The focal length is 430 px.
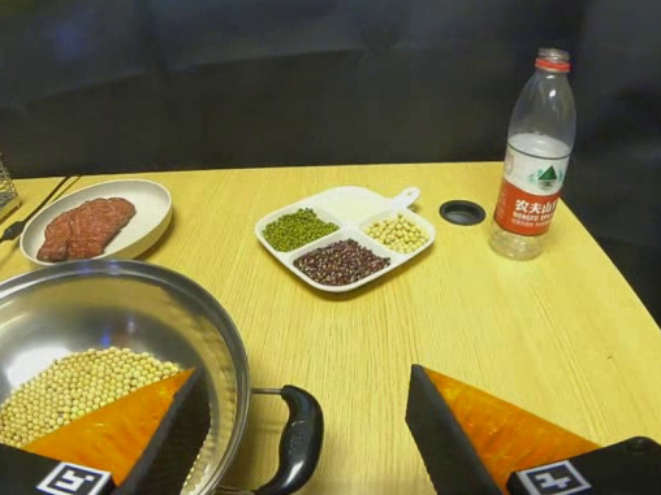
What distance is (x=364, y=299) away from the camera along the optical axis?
0.38m

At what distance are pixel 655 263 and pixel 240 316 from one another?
748 mm

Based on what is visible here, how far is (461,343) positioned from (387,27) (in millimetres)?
475

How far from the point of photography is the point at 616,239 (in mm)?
641

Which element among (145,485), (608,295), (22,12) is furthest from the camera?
(22,12)

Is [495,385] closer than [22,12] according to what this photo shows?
Yes

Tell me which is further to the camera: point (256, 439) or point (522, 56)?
point (522, 56)

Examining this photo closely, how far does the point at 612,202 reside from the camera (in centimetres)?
60.8

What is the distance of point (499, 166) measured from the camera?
0.60 m

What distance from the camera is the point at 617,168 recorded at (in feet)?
1.88

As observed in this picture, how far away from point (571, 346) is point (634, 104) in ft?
1.63

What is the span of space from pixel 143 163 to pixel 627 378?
2.466ft

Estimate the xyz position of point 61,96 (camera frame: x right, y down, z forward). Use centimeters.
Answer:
(-47.4, -28.9, 57.8)

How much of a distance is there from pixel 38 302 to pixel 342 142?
0.49 metres

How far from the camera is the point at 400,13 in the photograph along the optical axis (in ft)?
1.61

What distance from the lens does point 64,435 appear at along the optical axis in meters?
0.09

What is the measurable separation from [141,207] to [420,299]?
0.40m

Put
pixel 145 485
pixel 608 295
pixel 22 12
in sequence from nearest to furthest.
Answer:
1. pixel 145 485
2. pixel 608 295
3. pixel 22 12

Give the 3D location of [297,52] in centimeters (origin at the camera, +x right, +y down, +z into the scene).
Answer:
(-4.6, -31.7, 53.8)

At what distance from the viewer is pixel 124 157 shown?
65.6 cm

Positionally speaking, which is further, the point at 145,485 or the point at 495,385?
the point at 495,385

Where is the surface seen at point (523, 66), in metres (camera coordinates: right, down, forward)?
(0.295, -0.296, 0.521)

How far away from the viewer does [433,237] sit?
1.382 ft
